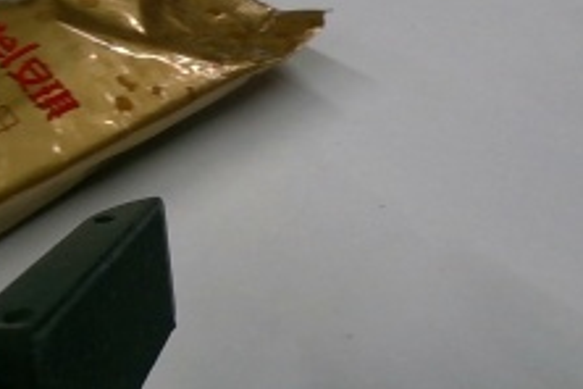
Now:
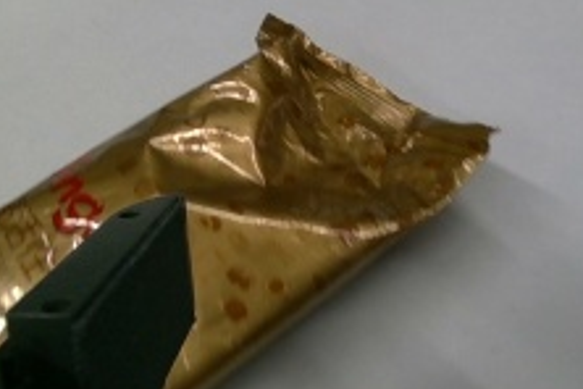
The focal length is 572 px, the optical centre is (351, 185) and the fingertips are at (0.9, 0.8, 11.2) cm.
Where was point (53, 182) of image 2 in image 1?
out of view
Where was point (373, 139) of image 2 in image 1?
[236, 23]
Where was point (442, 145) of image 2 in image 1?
[290, 25]
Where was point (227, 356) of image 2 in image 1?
[116, 136]
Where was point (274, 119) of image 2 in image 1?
out of view
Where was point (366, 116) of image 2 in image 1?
[230, 9]
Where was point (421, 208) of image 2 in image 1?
[273, 57]
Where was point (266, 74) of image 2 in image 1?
out of view
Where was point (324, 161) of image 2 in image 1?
[194, 32]
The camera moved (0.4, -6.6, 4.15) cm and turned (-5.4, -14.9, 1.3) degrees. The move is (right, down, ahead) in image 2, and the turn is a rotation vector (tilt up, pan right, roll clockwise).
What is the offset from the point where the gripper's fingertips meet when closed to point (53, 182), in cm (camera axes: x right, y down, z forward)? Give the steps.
Same point in image 1: out of view, so can't triangulate
Depth by eye ≈ 14.6 cm
Right of the camera = (x − centre x) × depth ÷ focal length = (53 − 351) × 14.6 ÷ 572 = -7.6 cm
Down from the camera = (y − centre y) × depth ÷ focal length = (182 − 185) × 14.6 ÷ 572 = -0.1 cm
From the fingertips = (right, down, depth) − fingertips = (-7.6, -0.1, 14.6) − (0.9, 0.8, 11.2) = (-8.5, -0.9, 3.4) cm
Would the fingertips close on that exact spot? no
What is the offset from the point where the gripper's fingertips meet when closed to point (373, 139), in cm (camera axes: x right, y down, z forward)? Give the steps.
Same point in image 1: (236, 23)
Lens distortion: small
Without the rotation = (236, 23) rotated by (5.4, 14.9, -1.3) degrees = (381, -33)
Parallax in y = -33 − 139 = -172 px
Pixels from centre = -33 − 185 = -218 px
Depth = (focal length × move down − pixels from centre × move ahead) ÷ parallax = (572 × (-6.6) − (-218) × 4.15) ÷ (-172) = (-3775.2 − (-904.7)) ÷ (-172) = -2870.5 ÷ (-172) = 16.7 cm
Right of the camera = (x − centre x) × depth ÷ focal length = (373 − 351) × 16.7 ÷ 572 = 0.6 cm
Down from the camera = (y − centre y) × depth ÷ focal length = (139 − 185) × 16.7 ÷ 572 = -1.3 cm
From the fingertips = (right, down, depth) − fingertips = (0.6, -1.3, 16.7) − (0.9, 0.8, 11.2) = (-0.3, -2.1, 5.5) cm
Would the fingertips close on that exact spot? no
